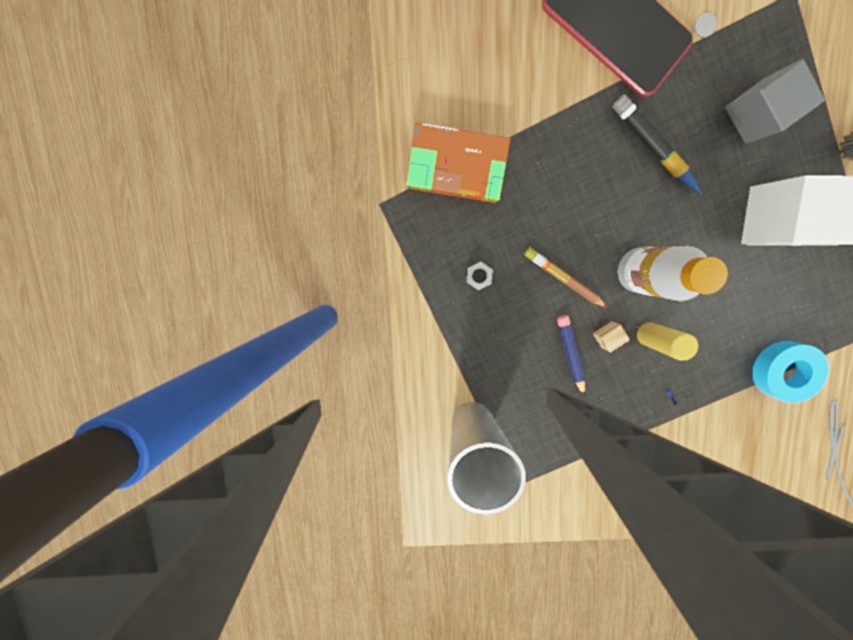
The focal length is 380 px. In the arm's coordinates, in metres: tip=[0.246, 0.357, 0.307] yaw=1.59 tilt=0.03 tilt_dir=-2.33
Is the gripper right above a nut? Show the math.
Nut: at (487, 275)
Going straight down, the gripper lands at: (430, 302)
Gap right in the picture ≈ 0.062 m
Gap up in the picture ≈ 0.027 m
Picture right, in the arm's axes = (cos(yaw), sin(yaw)) = (cos(1.59), sin(1.59)) = (-0.019, 1.000)
Picture up, in the arm's axes = (-sin(yaw), cos(yaw)) = (-1.000, -0.019)
Move = gap right × picture right + gap up × picture up = 0.062 × (-0.019, 1.000) + 0.027 × (-1.000, -0.019) = (-0.028, 0.061) m
Target = tip + move = (0.246, 0.357) + (-0.028, 0.061) = (0.218, 0.418) m
Distance to move = √((-0.028)² + 0.061²) = 0.067 m
Lined up (within 0.02 m)? 0.067 ≥ 0.02, so no
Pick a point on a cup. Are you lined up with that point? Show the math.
Cup: at (483, 467)
Going straight down, the gripper lands at: (430, 302)
Gap right in the picture ≈ 0.047 m
Gap up in the picture ≈ -0.168 m
Picture right, in the arm's axes = (cos(yaw), sin(yaw)) = (cos(1.59), sin(1.59)) = (-0.019, 1.000)
Picture up, in the arm's axes = (-sin(yaw), cos(yaw)) = (-1.000, -0.019)
Move = gap right × picture right + gap up × picture up = 0.047 × (-0.019, 1.000) + (-0.168) × (-1.000, -0.019) = (0.167, 0.050) m
Target = tip + move = (0.246, 0.357) + (0.167, 0.050) = (0.413, 0.407) m
Distance to move = √(0.167² + 0.050²) = 0.174 m
Lined up (within 0.02 m)? 0.174 ≥ 0.02, so no
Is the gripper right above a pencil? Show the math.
Pencil: at (563, 276)
Going straight down, the gripper lands at: (430, 302)
Gap right in the picture ≈ 0.142 m
Gap up in the picture ≈ 0.021 m
Picture right, in the arm's axes = (cos(yaw), sin(yaw)) = (cos(1.59), sin(1.59)) = (-0.019, 1.000)
Picture up, in the arm's axes = (-sin(yaw), cos(yaw)) = (-1.000, -0.019)
Move = gap right × picture right + gap up × picture up = 0.142 × (-0.019, 1.000) + 0.021 × (-1.000, -0.019) = (-0.024, 0.142) m
Target = tip + move = (0.246, 0.357) + (-0.024, 0.142) = (0.222, 0.499) m
Distance to move = √((-0.024)² + 0.142²) = 0.144 m
Lined up (within 0.02 m)? 0.144 ≥ 0.02, so no
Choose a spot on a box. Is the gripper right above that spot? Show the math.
Box: at (457, 163)
Going straight down, the gripper lands at: (430, 302)
Gap right in the picture ≈ 0.034 m
Gap up in the picture ≈ 0.138 m
Picture right, in the arm's axes = (cos(yaw), sin(yaw)) = (cos(1.59), sin(1.59)) = (-0.019, 1.000)
Picture up, in the arm's axes = (-sin(yaw), cos(yaw)) = (-1.000, -0.019)
Move = gap right × picture right + gap up × picture up = 0.034 × (-0.019, 1.000) + 0.138 × (-1.000, -0.019) = (-0.139, 0.031) m
Target = tip + move = (0.246, 0.357) + (-0.139, 0.031) = (0.107, 0.388) m
Distance to move = √((-0.139)² + 0.031²) = 0.142 m
Lined up (within 0.02 m)? 0.142 ≥ 0.02, so no
